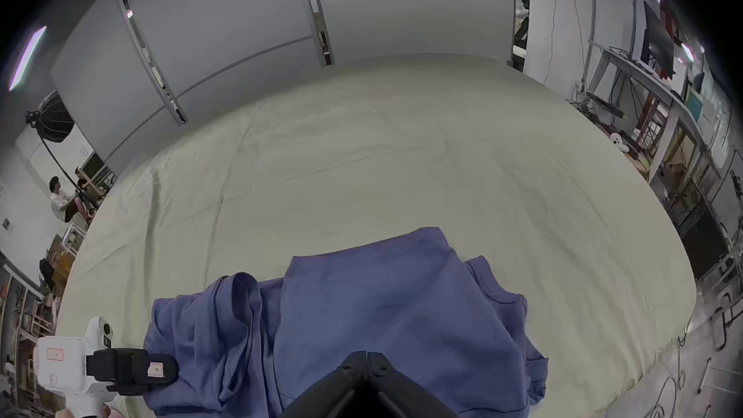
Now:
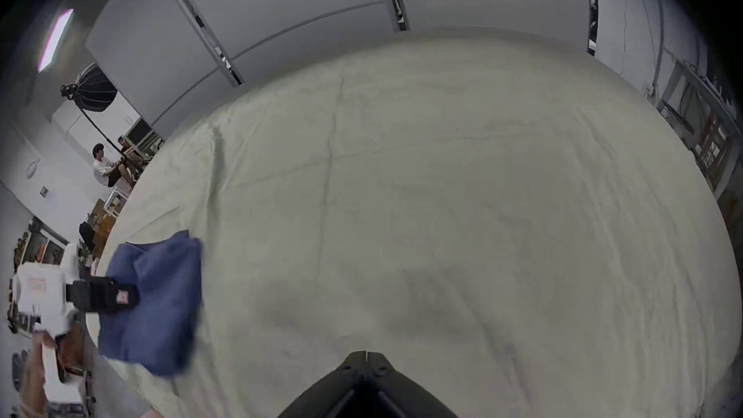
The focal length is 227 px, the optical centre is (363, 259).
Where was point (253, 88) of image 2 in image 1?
[188, 132]
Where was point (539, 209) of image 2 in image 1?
[354, 218]
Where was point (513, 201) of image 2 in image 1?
[333, 216]
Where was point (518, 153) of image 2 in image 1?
[351, 176]
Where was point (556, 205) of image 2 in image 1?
[373, 212]
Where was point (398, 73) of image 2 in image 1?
[289, 118]
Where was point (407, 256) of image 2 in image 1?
[253, 267]
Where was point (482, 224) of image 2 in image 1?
[304, 237]
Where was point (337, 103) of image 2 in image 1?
[237, 152]
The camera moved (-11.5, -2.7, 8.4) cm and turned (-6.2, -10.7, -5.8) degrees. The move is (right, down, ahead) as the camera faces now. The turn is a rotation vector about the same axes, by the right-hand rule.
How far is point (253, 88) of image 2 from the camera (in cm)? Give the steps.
Same point in image 1: (188, 132)
Lens distortion: too large to triangulate
Estimated depth ≈ 56.9 cm
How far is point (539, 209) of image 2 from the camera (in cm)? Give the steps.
Same point in image 1: (354, 218)
Lens distortion: too large to triangulate
Estimated depth ≈ 16.2 cm
